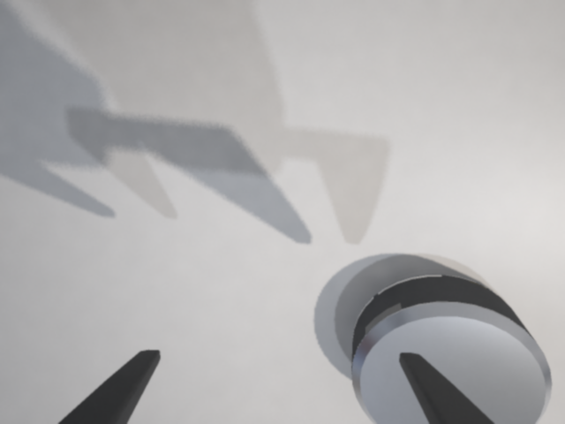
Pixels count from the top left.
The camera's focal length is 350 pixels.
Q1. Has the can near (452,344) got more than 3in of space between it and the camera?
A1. yes

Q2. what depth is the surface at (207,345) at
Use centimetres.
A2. Its depth is about 22.4cm.

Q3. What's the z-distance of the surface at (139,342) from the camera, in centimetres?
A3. Looks like 23.6cm.

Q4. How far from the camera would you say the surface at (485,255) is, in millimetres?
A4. Roughly 171mm.

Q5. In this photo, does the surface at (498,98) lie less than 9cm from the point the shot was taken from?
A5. no

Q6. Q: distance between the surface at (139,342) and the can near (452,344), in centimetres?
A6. Best guess: 19.2cm.

